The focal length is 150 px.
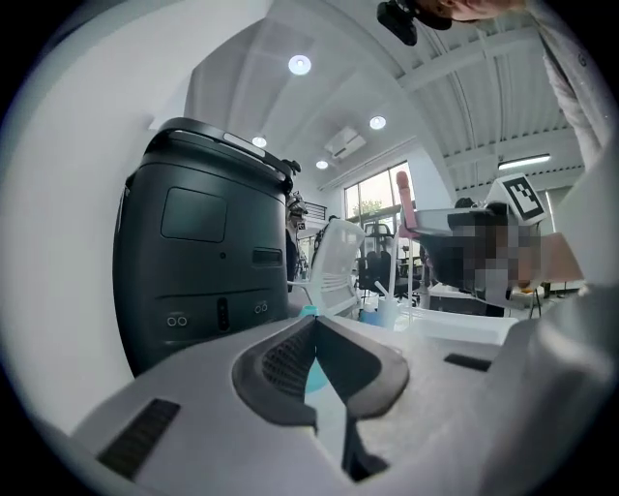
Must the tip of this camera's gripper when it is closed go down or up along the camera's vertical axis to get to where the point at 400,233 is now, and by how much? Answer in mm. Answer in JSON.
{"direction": "up", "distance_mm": 70}

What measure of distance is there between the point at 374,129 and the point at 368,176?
198.6 cm

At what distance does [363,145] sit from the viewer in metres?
4.749

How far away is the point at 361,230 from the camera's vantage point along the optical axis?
0.861 metres

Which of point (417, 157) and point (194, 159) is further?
point (417, 157)

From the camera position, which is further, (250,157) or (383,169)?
(383,169)

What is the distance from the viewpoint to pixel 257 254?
0.428 m

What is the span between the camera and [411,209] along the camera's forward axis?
0.487 ft

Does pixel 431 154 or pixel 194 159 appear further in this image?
pixel 431 154

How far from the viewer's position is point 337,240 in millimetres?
722

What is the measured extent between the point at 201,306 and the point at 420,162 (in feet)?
19.077

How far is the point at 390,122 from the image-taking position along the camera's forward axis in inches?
137.49

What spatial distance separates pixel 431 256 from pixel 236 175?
0.495m

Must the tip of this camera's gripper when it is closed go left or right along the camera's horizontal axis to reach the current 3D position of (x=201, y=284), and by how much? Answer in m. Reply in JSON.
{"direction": "left", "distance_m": 0.272}

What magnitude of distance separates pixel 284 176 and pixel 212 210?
0.312 m

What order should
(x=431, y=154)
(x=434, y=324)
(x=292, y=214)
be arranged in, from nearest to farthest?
(x=434, y=324)
(x=292, y=214)
(x=431, y=154)

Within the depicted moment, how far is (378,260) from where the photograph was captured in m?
1.621

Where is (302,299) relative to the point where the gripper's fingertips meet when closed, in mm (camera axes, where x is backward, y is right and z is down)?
(-757, -65, 277)

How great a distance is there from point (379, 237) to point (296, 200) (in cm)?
123.3

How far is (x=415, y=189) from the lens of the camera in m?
3.928

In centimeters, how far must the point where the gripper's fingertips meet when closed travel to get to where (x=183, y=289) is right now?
34.2

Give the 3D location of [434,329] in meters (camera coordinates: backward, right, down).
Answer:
(-0.362, 0.412, 0.280)

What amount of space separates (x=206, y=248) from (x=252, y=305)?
0.679 ft

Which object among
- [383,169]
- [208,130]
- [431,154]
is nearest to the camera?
[208,130]

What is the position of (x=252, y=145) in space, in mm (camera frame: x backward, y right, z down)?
(-346, -164, -282)

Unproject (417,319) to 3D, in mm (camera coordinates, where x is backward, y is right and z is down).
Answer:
(-442, 395, 273)

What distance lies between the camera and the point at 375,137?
4210 millimetres
